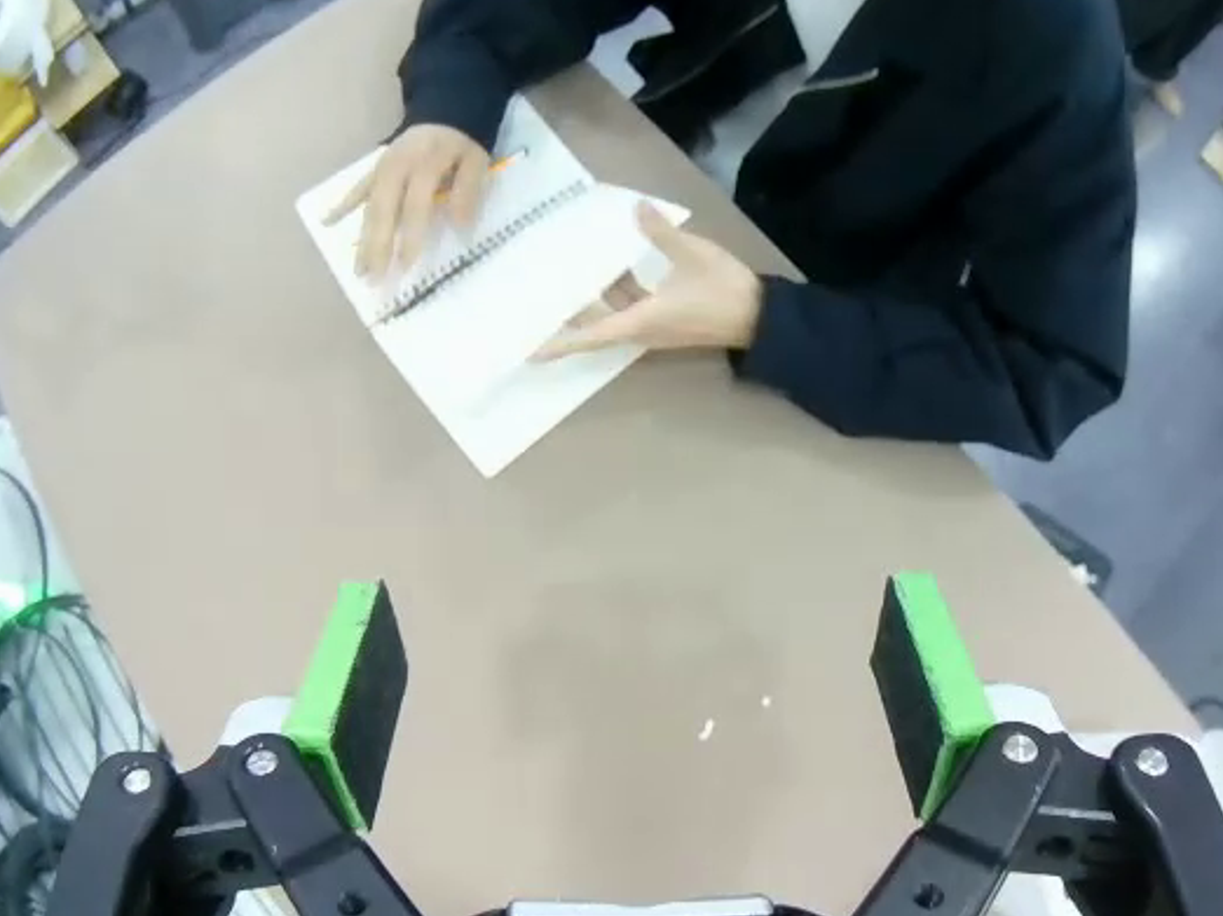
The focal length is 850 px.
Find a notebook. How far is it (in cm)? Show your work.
Pixel: (460, 319)
Endpoints: (383, 348), (591, 181)
Size in pixels = √((591 - 383)² + (348 - 181)²) = 267 px
Real size ≈ 20.7 cm
Depth = focal length · real size / size in pixels = 850 · 20.7 / 267 = 65.9 cm
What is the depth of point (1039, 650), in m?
0.567
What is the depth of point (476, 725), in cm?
52.0
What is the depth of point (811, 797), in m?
0.522
